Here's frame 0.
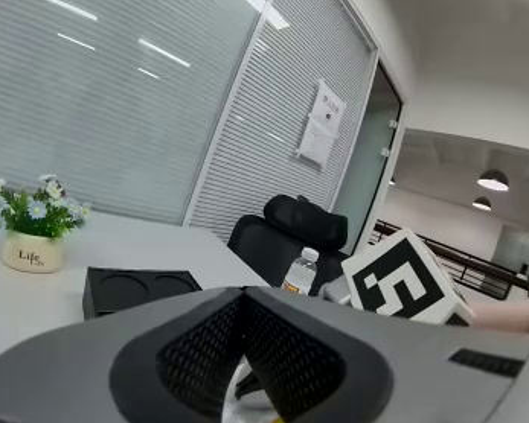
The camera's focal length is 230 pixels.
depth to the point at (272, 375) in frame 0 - 4 in
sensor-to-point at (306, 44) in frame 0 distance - 42 in
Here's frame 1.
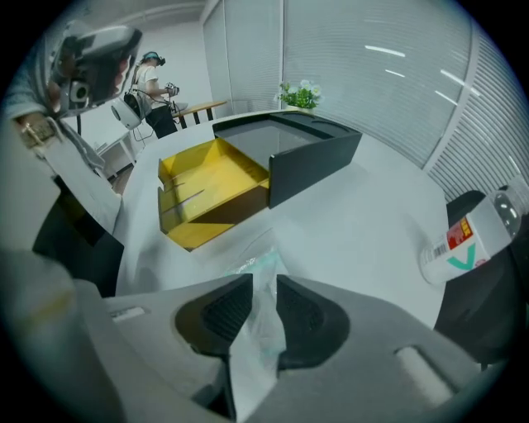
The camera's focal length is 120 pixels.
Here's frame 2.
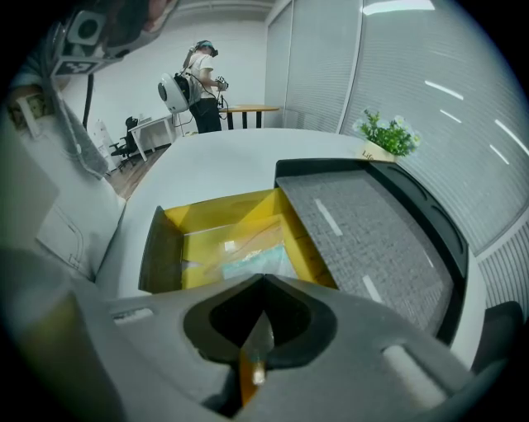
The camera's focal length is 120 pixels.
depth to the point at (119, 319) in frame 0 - 3 in
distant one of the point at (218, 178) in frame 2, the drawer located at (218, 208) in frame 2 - the point at (218, 178) in frame 2
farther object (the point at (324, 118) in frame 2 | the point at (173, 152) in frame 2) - the point at (324, 118) in frame 2
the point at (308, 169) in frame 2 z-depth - 5 in
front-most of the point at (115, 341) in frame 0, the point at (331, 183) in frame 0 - the point at (115, 341) in frame 0
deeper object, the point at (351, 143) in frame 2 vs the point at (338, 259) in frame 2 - the point at (351, 143) in frame 2
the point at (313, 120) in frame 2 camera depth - 40 in
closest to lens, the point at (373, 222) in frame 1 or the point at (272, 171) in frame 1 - the point at (272, 171) in frame 1
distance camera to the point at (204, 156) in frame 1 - 10 in
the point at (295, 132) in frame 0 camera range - 49 in
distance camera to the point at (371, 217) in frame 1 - 7 in
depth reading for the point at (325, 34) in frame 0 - 45 in
